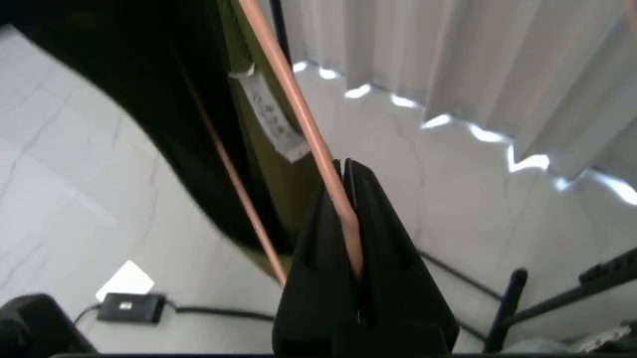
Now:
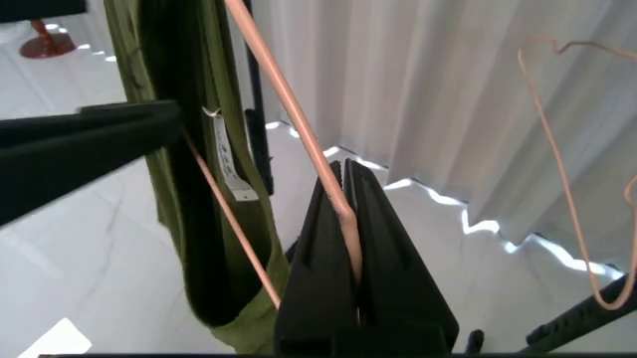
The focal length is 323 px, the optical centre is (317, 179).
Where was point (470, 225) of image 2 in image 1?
[516, 162]
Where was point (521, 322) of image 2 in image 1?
[571, 261]
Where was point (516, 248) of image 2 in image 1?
[568, 184]
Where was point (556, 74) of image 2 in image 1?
out of view
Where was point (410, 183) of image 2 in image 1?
[448, 121]
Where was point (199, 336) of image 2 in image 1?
[243, 276]
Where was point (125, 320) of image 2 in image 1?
[176, 263]
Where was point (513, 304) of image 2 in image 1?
[561, 244]
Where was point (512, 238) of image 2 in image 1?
[564, 173]
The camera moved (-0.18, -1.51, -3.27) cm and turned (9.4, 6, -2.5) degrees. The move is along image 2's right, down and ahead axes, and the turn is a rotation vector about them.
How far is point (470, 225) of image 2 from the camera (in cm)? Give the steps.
Same point in image 1: (516, 162)
Lens distortion: small
With the camera's turn undone = (516, 162) rotated by (-9.4, -6, 2.5) degrees = (473, 222)
Parallax in x = 473 − 470 = 3 px, too small to triangulate
Depth by eye ≈ 137.4 cm
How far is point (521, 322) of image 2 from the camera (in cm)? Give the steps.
Same point in image 1: (571, 261)
Lens distortion: small
With the camera's turn undone = (571, 261) rotated by (-9.4, -6, 2.5) degrees = (528, 322)
Parallax in x = 528 − 521 = 7 px, too small to triangulate
Depth by eye ≈ 112.1 cm
